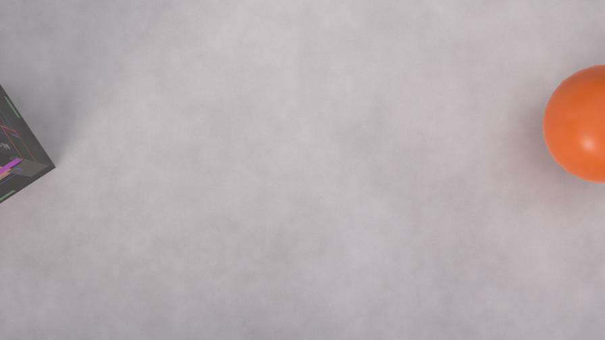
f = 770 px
> Quick one: depth of pixel 458,135? Tell me briefly.
The camera sees pixel 458,135 at a depth of 500 millimetres.
> If I'm looking through this camera, how far away is pixel 381,139? Tell me briefly.
The estimated depth of pixel 381,139 from the camera is 496 millimetres.
> does the camera sit more than 1100 millimetres from pixel 33,4
Yes or no?
No.
> Depth estimate for pixel 149,62, please. Tell me briefly.
From where the picture was taken, pixel 149,62 is about 488 millimetres away.
> Could you tell me how far apart pixel 564,114 and pixel 458,135 really are? Tell me briefly.
Between pixel 564,114 and pixel 458,135, the distance is 71 millimetres.
> Could you check if pixel 567,98 is closer to the camera than 1000 millimetres? Yes or no?
Yes.
